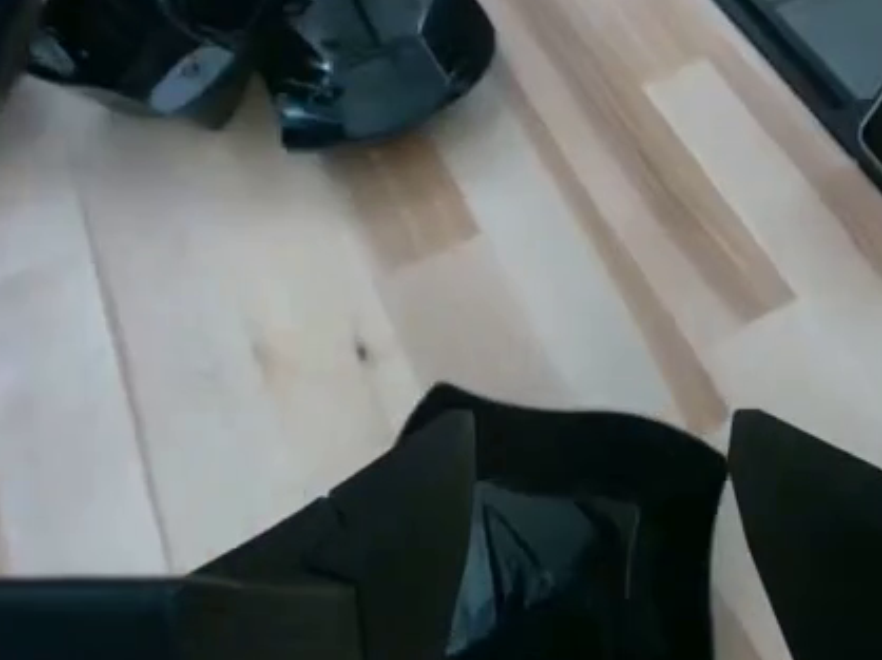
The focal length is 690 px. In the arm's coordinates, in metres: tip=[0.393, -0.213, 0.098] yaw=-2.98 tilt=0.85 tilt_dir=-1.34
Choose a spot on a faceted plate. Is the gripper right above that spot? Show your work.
Faceted plate: at (541, 555)
Going straight down, the gripper lands at: (606, 560)
Error right in the picture ≈ -0.019 m
Error up in the picture ≈ 0.002 m
Picture right, in the arm's axes = (cos(yaw), sin(yaw)) = (cos(-2.98), sin(-2.98)) = (-0.987, -0.161)
Picture up, in the arm's axes = (-sin(yaw), cos(yaw)) = (0.161, -0.987)
Move = error right × picture right + error up × picture up = -0.019 × (-0.987, -0.161) + 0.002 × (0.161, -0.987) = (0.019, 0.001) m
New position = tip + move = (0.393, -0.213) + (0.019, 0.001) = (0.412, -0.212) m
Distance to move = √(0.019² + 0.001²) = 0.019 m
Lined up (within 0.02 m)? 0.019 < 0.02, so yes
